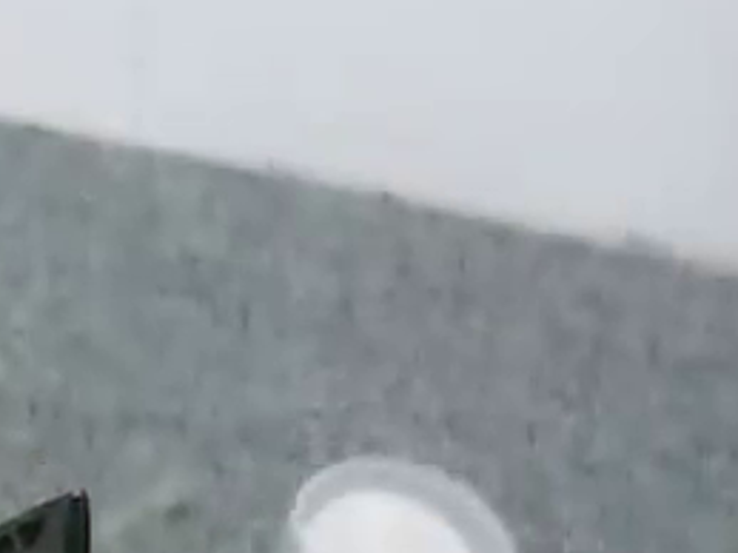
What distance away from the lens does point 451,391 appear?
1.259 ft

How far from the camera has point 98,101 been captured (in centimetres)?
43.2

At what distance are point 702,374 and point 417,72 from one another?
12.4cm

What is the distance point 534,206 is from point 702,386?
0.08 m

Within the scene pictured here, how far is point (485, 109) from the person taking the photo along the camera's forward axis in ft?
1.35

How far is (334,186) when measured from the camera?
424mm

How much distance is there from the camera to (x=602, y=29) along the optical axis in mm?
387

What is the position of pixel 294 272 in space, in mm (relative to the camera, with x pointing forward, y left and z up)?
(397, 23, 1)

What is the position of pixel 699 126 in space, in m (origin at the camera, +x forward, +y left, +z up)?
(0.403, -0.097, 0.044)

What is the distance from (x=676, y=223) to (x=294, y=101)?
0.13m

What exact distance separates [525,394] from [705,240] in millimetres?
84

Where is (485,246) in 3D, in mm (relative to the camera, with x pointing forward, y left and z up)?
(421, -37, 10)

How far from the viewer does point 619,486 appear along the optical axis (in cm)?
37.5

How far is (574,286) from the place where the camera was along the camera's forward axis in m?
0.42

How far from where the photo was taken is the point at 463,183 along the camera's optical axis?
0.43 metres

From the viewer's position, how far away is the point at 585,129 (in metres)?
0.41

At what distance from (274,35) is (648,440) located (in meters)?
0.17

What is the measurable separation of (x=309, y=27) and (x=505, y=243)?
9.3 centimetres
